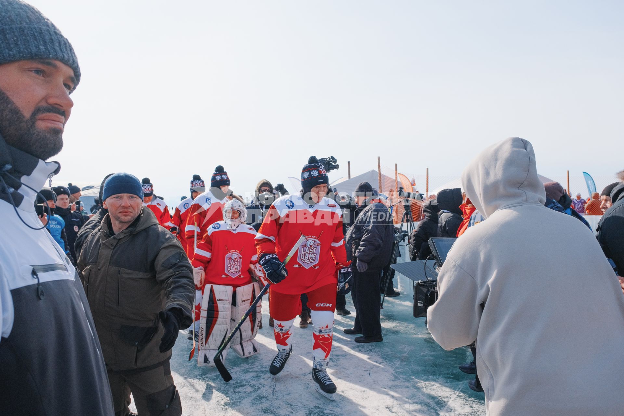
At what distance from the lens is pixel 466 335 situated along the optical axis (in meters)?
1.57

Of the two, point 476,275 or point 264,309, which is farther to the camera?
point 264,309

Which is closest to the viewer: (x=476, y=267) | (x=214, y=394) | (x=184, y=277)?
(x=476, y=267)

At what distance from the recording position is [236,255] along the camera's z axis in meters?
4.28

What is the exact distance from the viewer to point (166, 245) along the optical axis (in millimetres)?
2344

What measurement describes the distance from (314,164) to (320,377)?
215 centimetres

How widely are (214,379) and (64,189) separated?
4099 millimetres

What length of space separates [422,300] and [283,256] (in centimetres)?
162

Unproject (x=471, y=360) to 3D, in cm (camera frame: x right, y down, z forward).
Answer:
(179, 171, 413)

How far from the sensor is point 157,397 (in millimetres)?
2342

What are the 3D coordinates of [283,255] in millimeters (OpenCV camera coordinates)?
(-297, 499, 3873)

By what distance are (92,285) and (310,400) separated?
2186 mm

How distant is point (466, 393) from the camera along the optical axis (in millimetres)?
3432

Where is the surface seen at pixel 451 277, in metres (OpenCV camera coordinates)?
(0.58, 0.29, 1.52)

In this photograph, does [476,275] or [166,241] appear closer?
[476,275]

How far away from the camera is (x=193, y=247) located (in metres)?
5.24

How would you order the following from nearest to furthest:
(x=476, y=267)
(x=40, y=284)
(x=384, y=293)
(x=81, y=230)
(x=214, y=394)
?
1. (x=40, y=284)
2. (x=476, y=267)
3. (x=81, y=230)
4. (x=214, y=394)
5. (x=384, y=293)

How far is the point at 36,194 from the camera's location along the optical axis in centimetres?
98

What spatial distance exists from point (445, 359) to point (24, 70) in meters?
4.48

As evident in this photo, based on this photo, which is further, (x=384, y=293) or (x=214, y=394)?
(x=384, y=293)

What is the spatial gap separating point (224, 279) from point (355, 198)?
333 cm

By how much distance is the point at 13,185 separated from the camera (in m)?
0.90

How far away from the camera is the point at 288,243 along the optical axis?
3840mm
